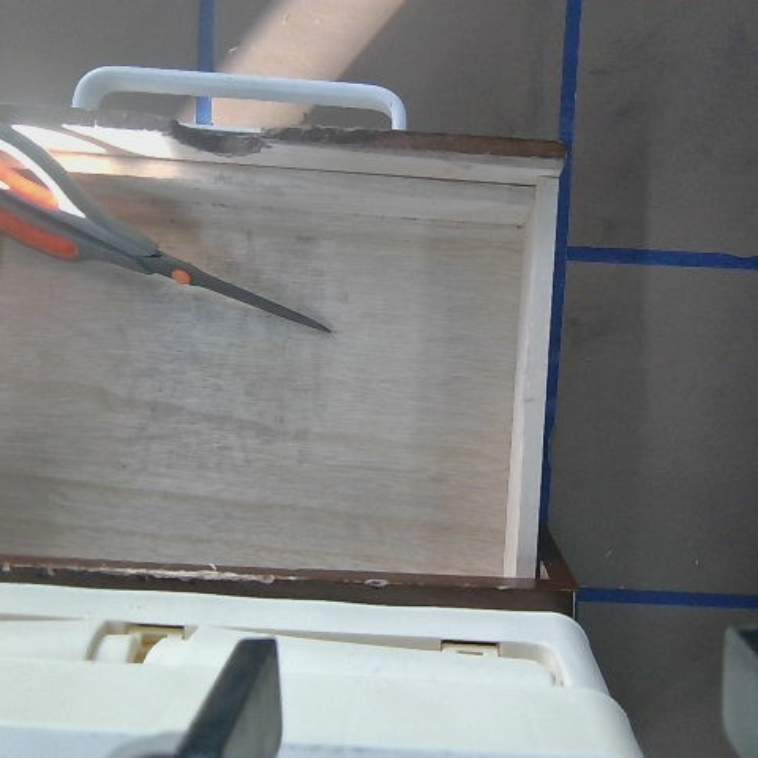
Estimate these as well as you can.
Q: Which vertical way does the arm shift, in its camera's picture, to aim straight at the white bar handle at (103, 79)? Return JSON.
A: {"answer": "up"}
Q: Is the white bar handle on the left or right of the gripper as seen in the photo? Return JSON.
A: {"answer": "left"}
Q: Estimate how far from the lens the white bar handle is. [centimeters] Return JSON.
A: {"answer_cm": 35.9}
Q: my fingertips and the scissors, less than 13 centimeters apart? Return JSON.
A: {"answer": false}
